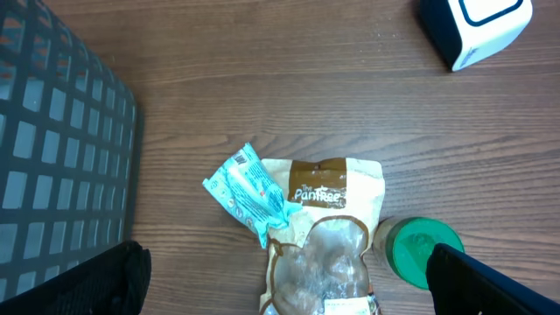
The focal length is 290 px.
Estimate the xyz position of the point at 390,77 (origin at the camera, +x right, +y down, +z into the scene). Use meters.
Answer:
(0.149, -0.110, 0.384)

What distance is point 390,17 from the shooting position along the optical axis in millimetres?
401

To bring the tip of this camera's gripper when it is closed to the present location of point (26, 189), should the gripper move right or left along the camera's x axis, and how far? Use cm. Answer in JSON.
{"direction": "left", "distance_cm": 18.2}

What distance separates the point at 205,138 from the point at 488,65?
394 mm

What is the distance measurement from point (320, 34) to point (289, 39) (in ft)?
0.150

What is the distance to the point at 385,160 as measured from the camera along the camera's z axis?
1.193ft

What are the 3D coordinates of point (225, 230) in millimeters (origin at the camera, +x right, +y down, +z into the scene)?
(-71, 93, 365)

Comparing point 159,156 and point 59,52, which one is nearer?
point 59,52

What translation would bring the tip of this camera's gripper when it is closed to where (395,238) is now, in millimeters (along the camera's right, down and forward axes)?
(108, 42, 171)

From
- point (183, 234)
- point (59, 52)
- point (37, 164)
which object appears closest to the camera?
point (37, 164)

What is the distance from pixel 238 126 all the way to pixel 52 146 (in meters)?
0.210

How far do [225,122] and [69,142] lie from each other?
0.614 feet

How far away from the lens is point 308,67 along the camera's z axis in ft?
1.306

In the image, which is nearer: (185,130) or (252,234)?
(252,234)

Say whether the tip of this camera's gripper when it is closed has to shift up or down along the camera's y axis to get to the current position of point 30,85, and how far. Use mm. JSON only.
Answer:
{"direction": "up", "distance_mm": 87}

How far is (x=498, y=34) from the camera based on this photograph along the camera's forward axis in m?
0.323

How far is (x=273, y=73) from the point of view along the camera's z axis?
0.401m

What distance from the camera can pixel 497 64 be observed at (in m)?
0.374

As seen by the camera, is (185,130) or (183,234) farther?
(185,130)

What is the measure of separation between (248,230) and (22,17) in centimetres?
28.9

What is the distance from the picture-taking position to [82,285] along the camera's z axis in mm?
71

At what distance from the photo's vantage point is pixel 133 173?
370 millimetres

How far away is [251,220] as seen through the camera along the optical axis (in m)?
0.308

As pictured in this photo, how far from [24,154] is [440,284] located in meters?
0.261

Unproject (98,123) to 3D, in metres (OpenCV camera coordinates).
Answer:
(-0.184, -0.035, 0.284)

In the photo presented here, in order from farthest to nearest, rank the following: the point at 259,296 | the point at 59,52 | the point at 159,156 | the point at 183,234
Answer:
the point at 159,156 → the point at 183,234 → the point at 259,296 → the point at 59,52

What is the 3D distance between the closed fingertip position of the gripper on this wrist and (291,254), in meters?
0.238
